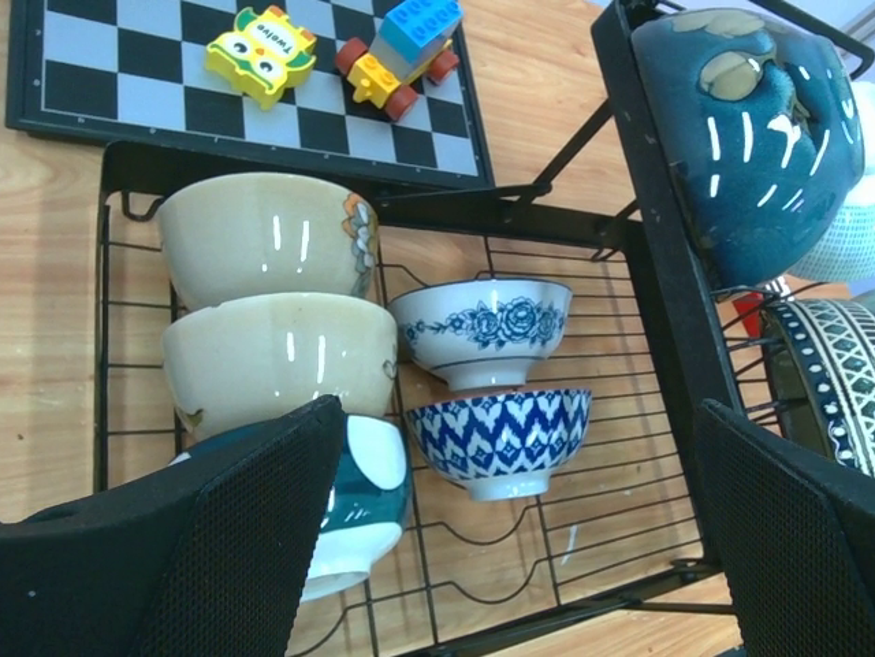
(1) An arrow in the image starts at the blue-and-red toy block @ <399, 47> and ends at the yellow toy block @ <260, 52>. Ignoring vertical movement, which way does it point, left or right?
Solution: left
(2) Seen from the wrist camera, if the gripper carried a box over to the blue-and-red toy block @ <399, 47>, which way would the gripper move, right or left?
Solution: left
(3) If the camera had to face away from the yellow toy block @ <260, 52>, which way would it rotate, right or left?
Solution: right
